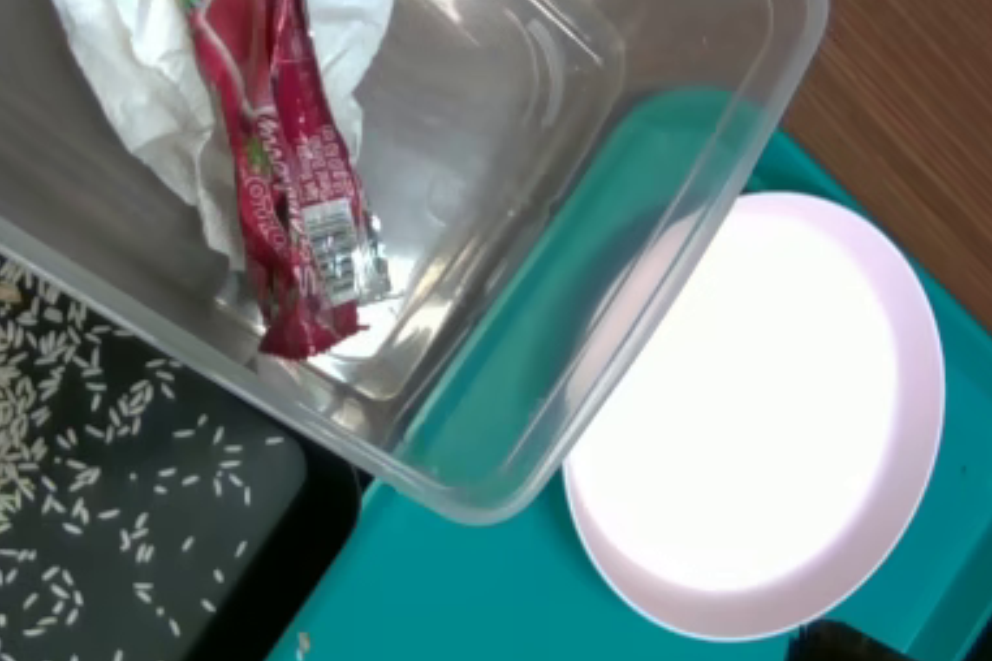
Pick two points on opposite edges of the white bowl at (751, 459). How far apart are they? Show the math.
True size ≈ 18.4 cm
Edge pixels: (654, 618), (896, 251)
Apparent size = √((896 - 654)² + (618 - 251)²) = 440 px
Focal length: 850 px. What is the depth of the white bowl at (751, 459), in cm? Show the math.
Distance from the camera = focal length · true size / apparent size = 850 · 18.4 / 440 = 35.5 cm
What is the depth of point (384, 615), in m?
0.330
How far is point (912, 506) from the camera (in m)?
0.371
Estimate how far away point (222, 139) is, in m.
0.249
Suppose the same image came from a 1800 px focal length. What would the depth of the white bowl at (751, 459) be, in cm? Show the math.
Distance from the camera = focal length · true size / apparent size = 1800 · 18.4 / 440 = 75.3 cm
